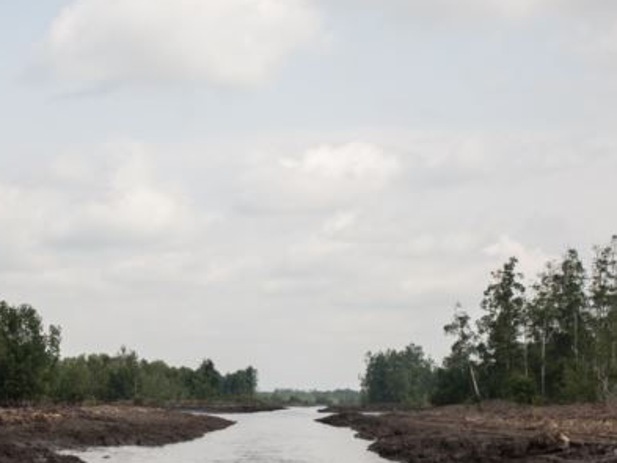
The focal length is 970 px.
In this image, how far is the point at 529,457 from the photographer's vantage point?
4793 cm

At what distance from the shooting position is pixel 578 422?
2832 inches

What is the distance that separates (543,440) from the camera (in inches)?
1972

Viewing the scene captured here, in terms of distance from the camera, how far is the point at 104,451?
2611 inches

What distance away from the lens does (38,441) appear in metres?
61.9
